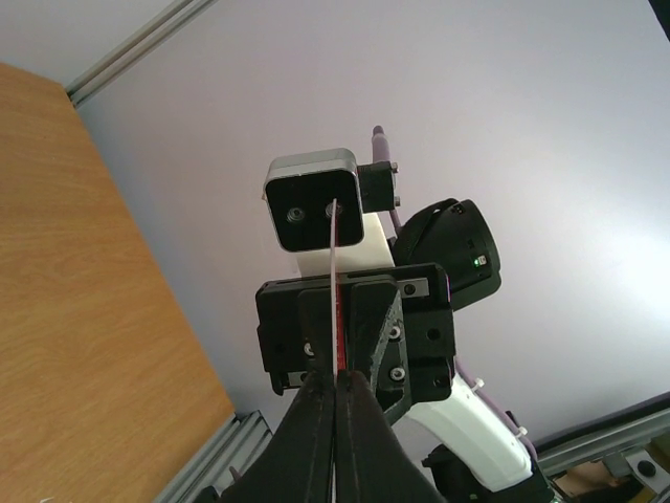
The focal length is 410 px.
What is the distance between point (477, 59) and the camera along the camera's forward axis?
687mm

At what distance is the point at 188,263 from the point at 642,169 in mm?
818

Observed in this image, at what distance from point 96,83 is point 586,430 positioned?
1111 millimetres

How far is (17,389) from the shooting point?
1.455ft

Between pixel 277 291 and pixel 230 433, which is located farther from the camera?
pixel 230 433

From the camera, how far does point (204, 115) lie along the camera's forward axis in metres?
0.776

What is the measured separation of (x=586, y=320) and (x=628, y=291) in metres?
0.080

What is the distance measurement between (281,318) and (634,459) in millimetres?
755

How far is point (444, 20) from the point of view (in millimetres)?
688

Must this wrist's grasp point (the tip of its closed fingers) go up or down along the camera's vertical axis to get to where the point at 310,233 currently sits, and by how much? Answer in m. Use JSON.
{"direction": "up", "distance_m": 0.041}

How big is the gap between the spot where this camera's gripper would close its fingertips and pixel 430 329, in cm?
12.8

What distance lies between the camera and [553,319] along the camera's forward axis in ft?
2.316

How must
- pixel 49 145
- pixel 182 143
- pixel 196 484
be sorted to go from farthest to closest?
pixel 182 143 → pixel 49 145 → pixel 196 484

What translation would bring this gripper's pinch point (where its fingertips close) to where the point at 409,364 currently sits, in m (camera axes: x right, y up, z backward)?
(0.040, -0.026, -0.117)

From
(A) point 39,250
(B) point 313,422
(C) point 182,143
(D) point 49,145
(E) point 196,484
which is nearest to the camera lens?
(B) point 313,422

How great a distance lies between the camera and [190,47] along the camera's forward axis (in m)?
0.768

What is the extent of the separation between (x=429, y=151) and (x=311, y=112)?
0.223 m

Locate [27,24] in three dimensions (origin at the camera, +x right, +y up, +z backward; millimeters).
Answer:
(-479, 352, -641)

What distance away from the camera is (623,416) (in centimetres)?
68.6

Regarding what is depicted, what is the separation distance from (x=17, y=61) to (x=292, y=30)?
47.2 centimetres

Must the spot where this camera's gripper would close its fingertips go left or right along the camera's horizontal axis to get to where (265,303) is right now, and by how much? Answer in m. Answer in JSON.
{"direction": "left", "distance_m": 0.034}

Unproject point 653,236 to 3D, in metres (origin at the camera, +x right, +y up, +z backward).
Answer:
(0.529, 0.020, -0.667)

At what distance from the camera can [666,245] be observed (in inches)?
26.18

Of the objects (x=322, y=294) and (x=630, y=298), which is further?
(x=630, y=298)

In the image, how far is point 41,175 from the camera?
62.2 centimetres

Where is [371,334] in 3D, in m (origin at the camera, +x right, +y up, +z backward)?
(0.016, -0.036, -0.169)

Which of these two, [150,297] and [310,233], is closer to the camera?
[310,233]
